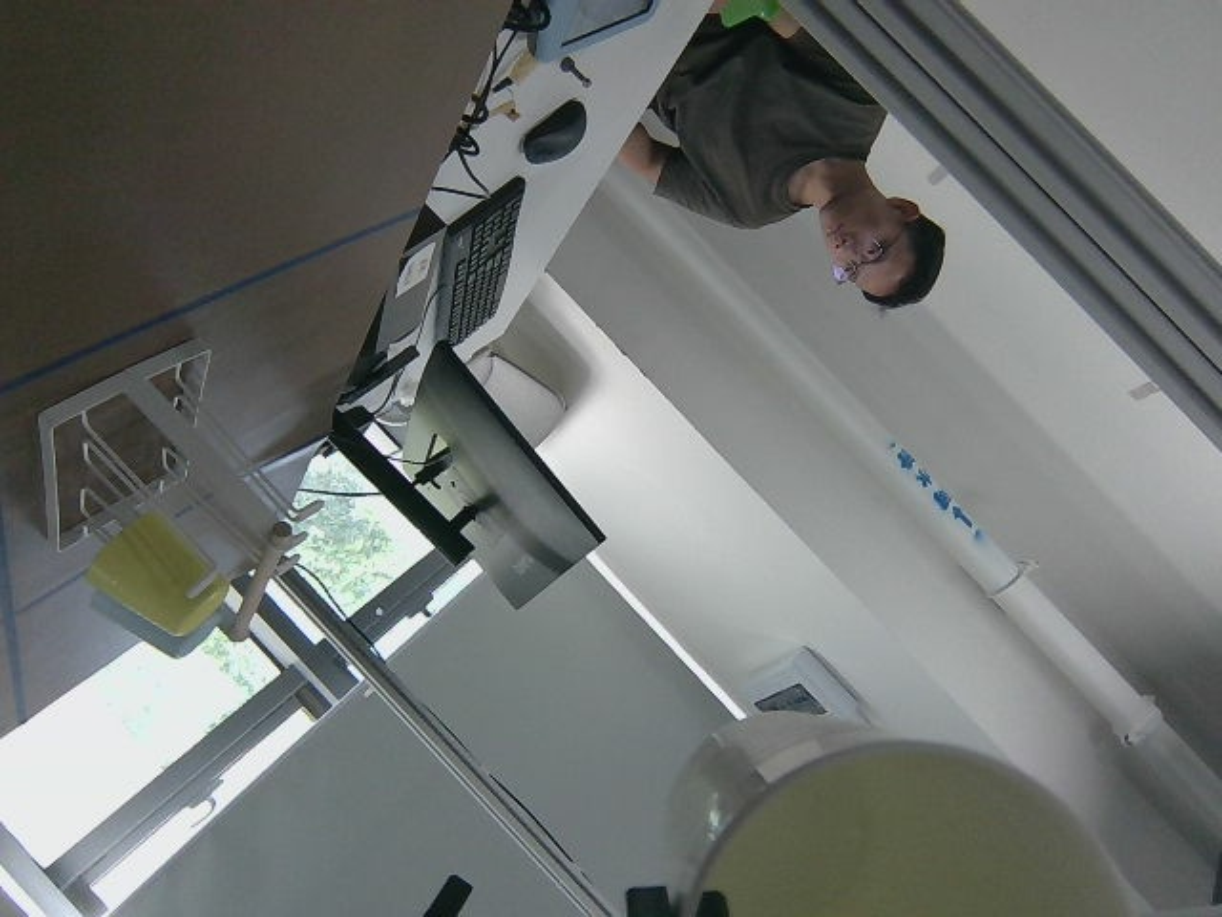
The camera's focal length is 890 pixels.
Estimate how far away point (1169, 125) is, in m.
2.05
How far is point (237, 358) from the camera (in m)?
0.78
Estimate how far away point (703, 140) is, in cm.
178.8
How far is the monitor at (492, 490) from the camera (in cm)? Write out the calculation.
Actual size ≈ 30.8 cm
Edge pixels: (416, 397), (560, 573)
Size in pixels = sqrt((560 - 416)^2 + (573 - 397)^2) = 227 px
Depth = focal length * actual size / size in pixels = 890 * 30.8 / 227 = 120.8 cm
